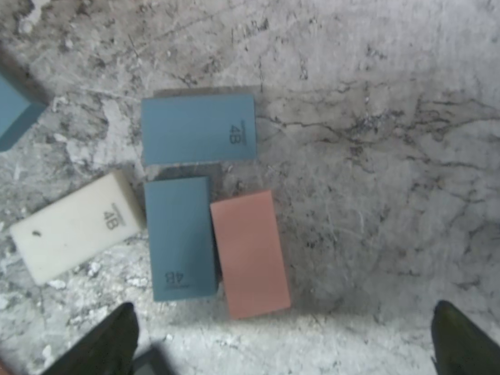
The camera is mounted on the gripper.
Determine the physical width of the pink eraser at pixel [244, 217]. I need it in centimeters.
I'd say 2.4 centimeters.
